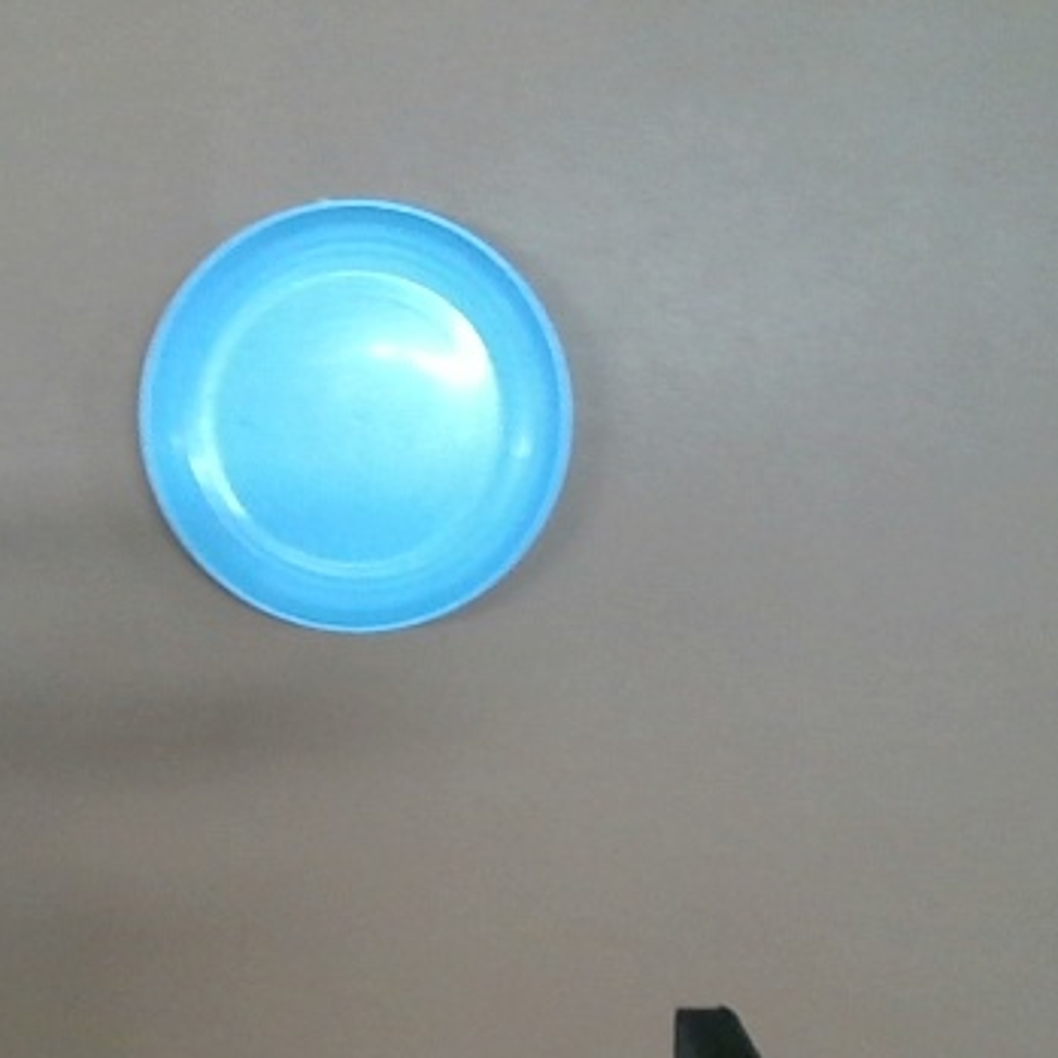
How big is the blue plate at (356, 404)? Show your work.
Actual size ≈ 19.5 cm
Opposite edges: (261, 226), (452, 609)
Size in pixels = sqrt((452 - 261)^2 + (609 - 226)^2) = 428 px
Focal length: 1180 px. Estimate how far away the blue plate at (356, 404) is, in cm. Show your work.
Depth = focal length * actual size / size in pixels = 1180 * 19.5 / 428 = 53.8 cm
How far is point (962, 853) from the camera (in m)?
0.594
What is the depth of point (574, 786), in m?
0.591
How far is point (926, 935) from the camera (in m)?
0.603
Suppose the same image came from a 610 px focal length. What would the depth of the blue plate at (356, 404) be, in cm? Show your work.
Depth = focal length * actual size / size in pixels = 610 * 19.5 / 428 = 27.8 cm
